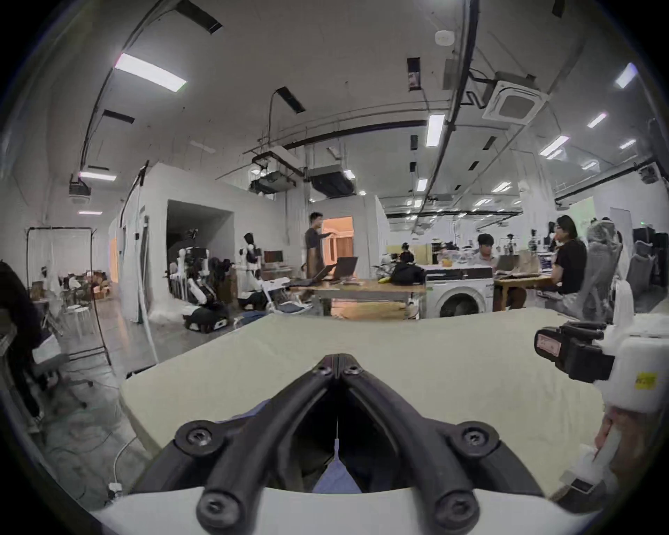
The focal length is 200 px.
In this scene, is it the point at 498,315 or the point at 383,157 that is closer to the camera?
the point at 498,315

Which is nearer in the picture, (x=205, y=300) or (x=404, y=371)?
(x=404, y=371)

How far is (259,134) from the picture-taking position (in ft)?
17.472

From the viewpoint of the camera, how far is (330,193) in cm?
621.2

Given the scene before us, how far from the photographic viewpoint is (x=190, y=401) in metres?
0.374

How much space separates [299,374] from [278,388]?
9.5cm

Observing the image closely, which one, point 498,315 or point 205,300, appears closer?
point 498,315

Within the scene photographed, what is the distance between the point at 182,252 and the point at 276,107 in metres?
4.707

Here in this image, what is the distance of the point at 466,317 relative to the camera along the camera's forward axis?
3.453ft

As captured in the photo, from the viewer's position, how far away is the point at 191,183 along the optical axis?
3.408 metres

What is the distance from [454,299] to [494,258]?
3.962 ft

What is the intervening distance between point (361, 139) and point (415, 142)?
2.086 meters

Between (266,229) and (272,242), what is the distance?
0.467 meters

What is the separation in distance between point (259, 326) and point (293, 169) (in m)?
5.184

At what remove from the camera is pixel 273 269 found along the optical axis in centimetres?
458.8

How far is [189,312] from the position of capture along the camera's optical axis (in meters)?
2.336

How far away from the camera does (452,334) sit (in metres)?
0.816

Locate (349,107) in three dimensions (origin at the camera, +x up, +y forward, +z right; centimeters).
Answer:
(456.0, 440.1, 40.9)

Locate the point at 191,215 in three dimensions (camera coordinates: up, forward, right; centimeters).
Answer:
(134.3, 411.5, -365.6)

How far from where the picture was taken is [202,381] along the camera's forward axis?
476 mm

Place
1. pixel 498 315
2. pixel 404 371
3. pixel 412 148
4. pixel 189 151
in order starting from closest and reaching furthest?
pixel 404 371, pixel 498 315, pixel 189 151, pixel 412 148

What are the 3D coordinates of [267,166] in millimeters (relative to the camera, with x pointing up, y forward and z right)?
(2996, 5130, -1979)

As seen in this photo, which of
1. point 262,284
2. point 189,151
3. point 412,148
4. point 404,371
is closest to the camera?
point 404,371
